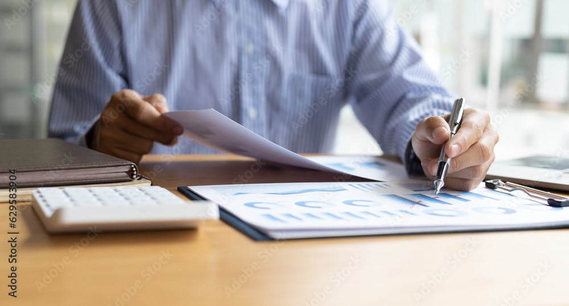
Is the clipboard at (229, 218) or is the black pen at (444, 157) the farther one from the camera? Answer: The black pen
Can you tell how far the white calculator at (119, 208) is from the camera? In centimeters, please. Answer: 60.8 cm
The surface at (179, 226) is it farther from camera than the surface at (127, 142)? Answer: No
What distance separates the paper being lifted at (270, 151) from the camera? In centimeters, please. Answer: 84.0 cm
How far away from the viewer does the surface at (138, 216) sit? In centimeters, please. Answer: 60.9 cm
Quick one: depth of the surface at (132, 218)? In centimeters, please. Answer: 60.9 cm
